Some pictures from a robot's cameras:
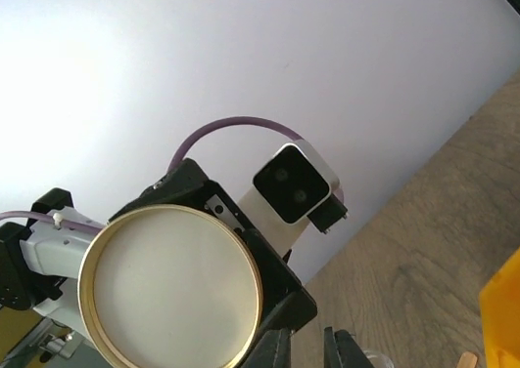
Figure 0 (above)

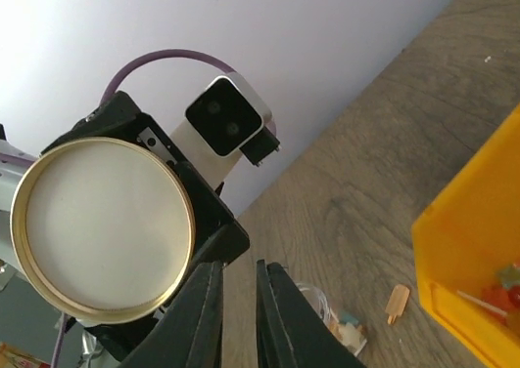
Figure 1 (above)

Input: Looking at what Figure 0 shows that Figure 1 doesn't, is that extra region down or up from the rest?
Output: Up.
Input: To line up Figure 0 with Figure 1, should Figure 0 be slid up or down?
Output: Up.
